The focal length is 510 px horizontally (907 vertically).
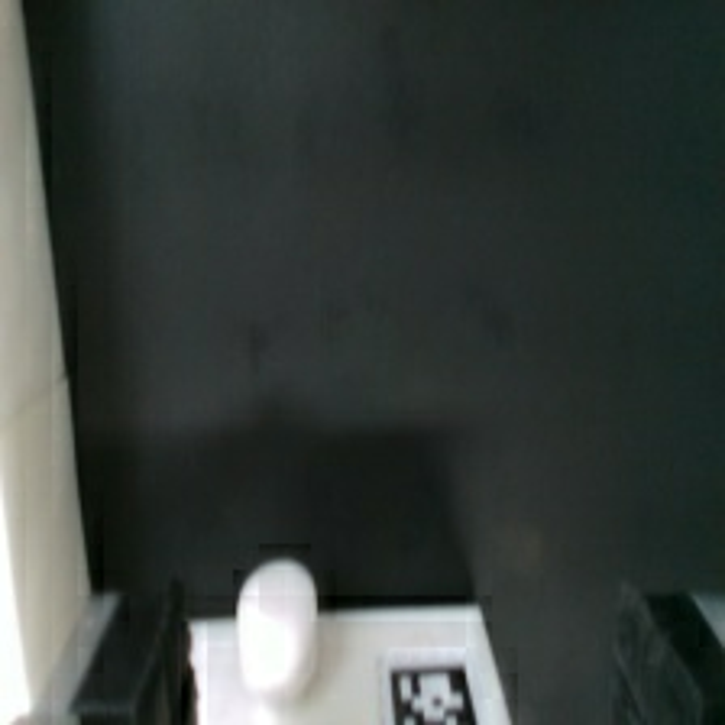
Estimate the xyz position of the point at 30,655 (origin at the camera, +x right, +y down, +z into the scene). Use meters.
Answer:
(-0.080, 0.040, 0.122)

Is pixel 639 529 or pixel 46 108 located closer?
pixel 46 108

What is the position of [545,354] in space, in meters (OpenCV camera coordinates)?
(0.050, 0.000, 0.143)

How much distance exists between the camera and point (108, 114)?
130mm

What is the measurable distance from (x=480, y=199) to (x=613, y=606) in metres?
0.083

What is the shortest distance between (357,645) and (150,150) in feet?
0.307

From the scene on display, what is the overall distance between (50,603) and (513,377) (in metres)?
0.127

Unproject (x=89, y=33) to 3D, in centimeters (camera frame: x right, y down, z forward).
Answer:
(-6.9, -4.5, 12.7)

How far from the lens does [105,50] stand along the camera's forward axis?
127mm

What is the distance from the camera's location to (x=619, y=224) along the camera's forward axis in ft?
0.453

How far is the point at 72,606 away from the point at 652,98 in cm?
17.3

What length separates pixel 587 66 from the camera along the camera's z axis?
13.1 cm

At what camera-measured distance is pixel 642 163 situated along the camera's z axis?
0.136m

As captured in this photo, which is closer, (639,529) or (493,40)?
(493,40)

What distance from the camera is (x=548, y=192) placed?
136 millimetres

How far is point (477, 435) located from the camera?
14.6 centimetres

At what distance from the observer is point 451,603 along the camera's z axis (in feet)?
0.507

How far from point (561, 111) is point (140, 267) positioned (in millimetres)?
113

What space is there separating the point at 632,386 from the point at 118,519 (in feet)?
0.485

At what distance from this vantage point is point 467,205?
5.35 inches

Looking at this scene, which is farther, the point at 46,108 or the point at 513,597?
the point at 513,597
